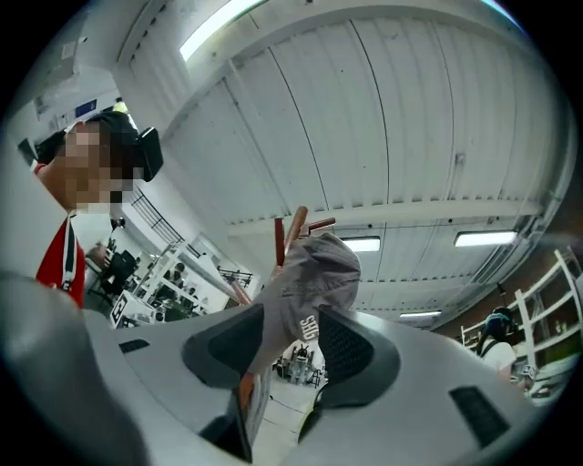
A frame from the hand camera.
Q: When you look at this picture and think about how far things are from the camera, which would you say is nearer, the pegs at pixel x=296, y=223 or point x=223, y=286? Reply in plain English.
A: Of the pegs at pixel x=296, y=223 and point x=223, y=286, the camera is closer to the pegs at pixel x=296, y=223.
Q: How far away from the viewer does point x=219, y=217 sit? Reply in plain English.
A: Relative to the camera, point x=219, y=217 sits at a depth of 7.8 feet.
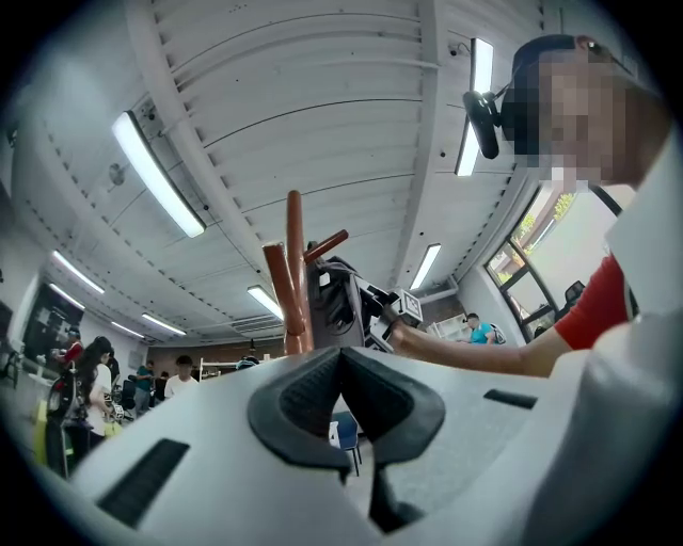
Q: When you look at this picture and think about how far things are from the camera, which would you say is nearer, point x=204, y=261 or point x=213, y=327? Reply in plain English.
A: Of point x=204, y=261 and point x=213, y=327, the camera is closer to point x=204, y=261.
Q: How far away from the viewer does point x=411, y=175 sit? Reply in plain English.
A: Relative to the camera, point x=411, y=175 sits at a depth of 4.7 feet.
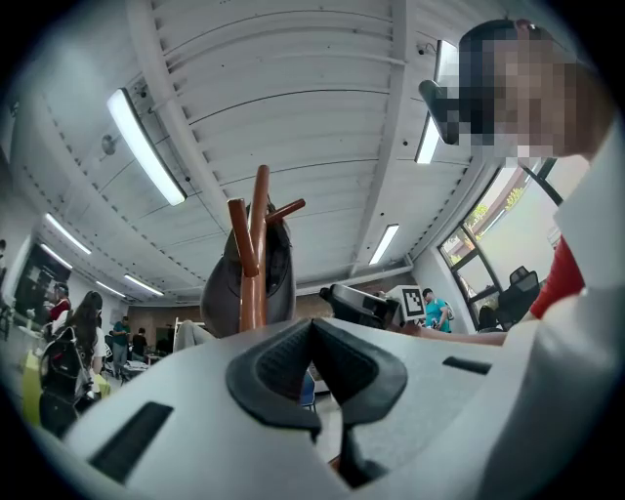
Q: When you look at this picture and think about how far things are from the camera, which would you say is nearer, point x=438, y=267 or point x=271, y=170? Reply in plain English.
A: Of point x=438, y=267 and point x=271, y=170, the camera is closer to point x=271, y=170.
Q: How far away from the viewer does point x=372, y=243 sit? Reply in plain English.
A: Relative to the camera, point x=372, y=243 sits at a depth of 9.4 feet.
